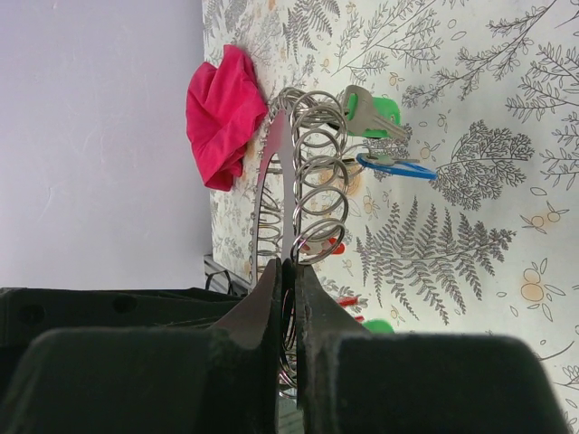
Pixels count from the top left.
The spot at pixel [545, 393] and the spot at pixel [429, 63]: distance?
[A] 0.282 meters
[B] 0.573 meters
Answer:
A
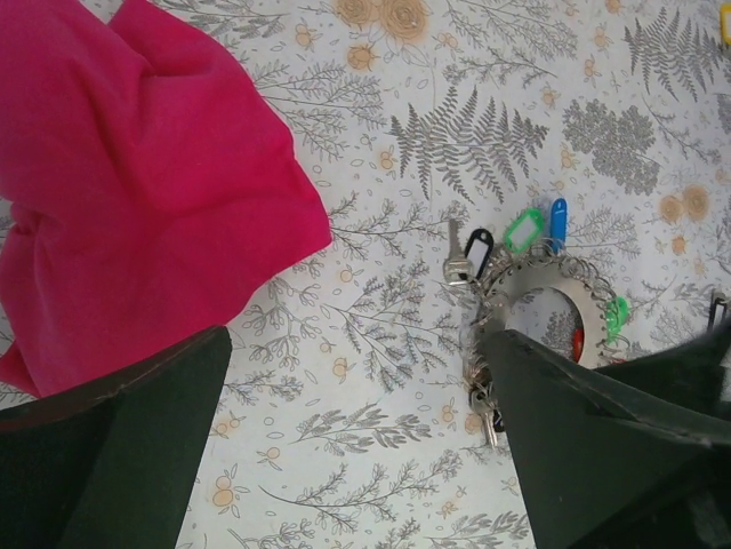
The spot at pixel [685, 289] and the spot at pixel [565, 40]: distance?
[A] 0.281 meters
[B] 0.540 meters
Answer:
A
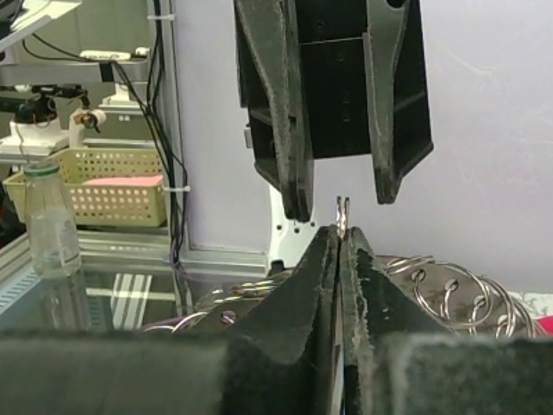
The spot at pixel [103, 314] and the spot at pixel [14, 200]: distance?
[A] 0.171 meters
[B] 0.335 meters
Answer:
B
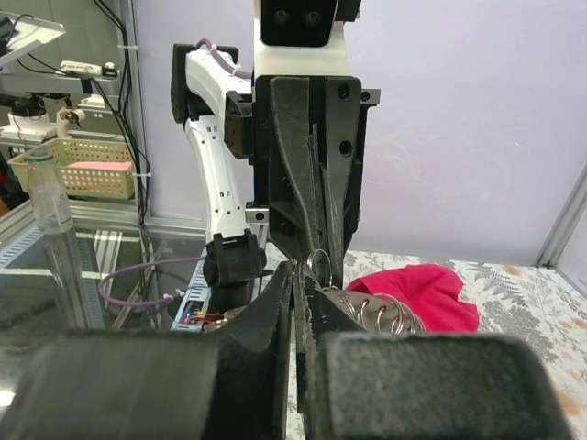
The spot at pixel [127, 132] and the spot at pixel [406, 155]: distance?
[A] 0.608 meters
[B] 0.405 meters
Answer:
A
